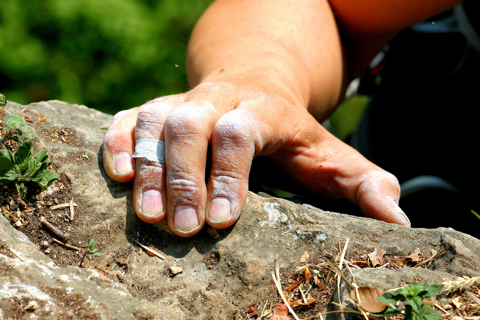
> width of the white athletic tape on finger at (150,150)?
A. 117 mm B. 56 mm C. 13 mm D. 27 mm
C.
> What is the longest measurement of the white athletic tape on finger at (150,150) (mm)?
19 mm
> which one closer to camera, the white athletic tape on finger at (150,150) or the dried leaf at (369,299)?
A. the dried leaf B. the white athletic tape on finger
A.
